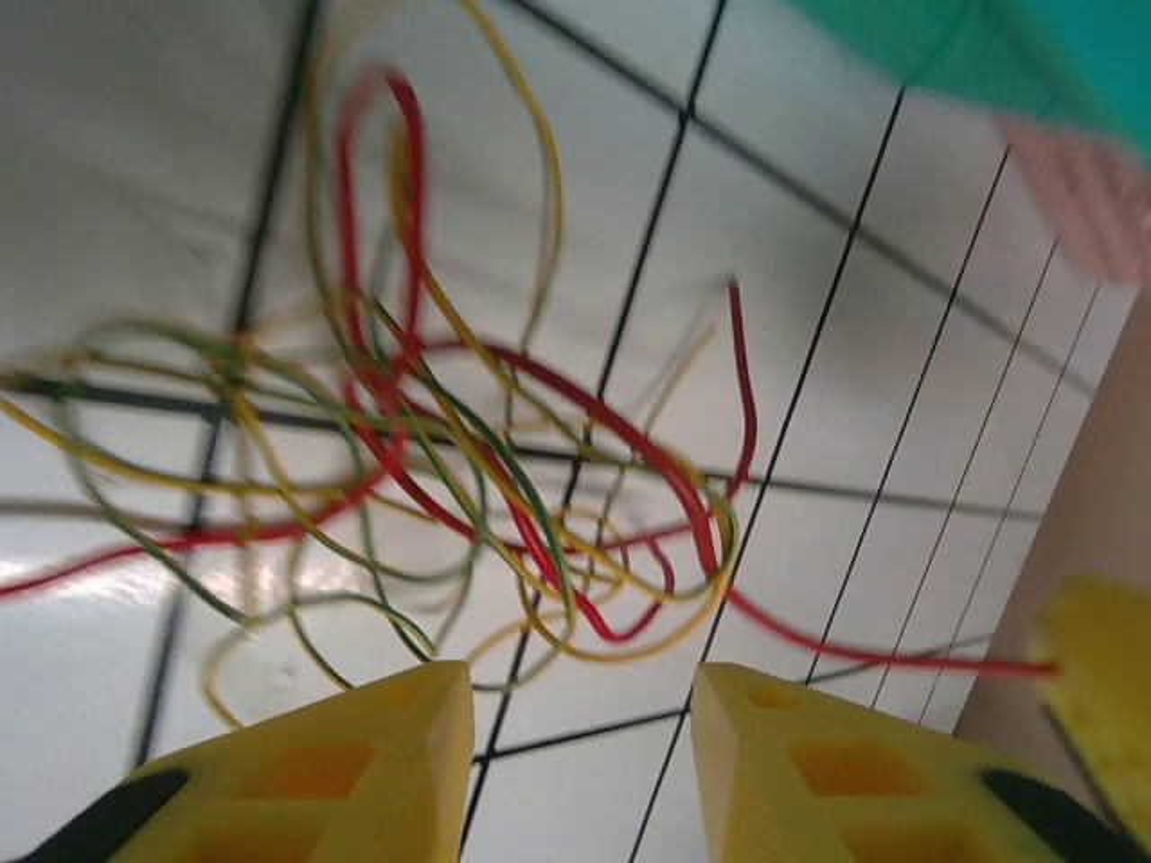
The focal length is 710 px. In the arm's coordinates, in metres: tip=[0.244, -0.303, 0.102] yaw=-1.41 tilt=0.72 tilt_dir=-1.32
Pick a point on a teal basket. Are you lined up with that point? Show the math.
Teal basket: pixel (1081, 45)
Where the gripper would land if lowered vertically: (312, 470)
Gap right in the image ≈ 0.077 m
Gap up in the image ≈ 0.079 m
Image right, in the arm's axes = (cos(yaw), sin(yaw)) = (cos(-1.41), sin(-1.41)) = (0.160, -0.987)
Image up, in the arm's axes = (-sin(yaw), cos(yaw)) = (0.987, 0.160)
Move = gap right * image right + gap up * image up = 0.077 * (0.160, -0.987) + 0.079 * (0.987, 0.160) = (0.090, -0.063) m
New position = tip + move = (0.244, -0.303) + (0.090, -0.063) = (0.334, -0.366) m
Length of the move = sqrt(0.090^2 + (-0.063)^2) = 0.110 m
Lined up (within 0.02 m)? 0.110 >= 0.02, so no
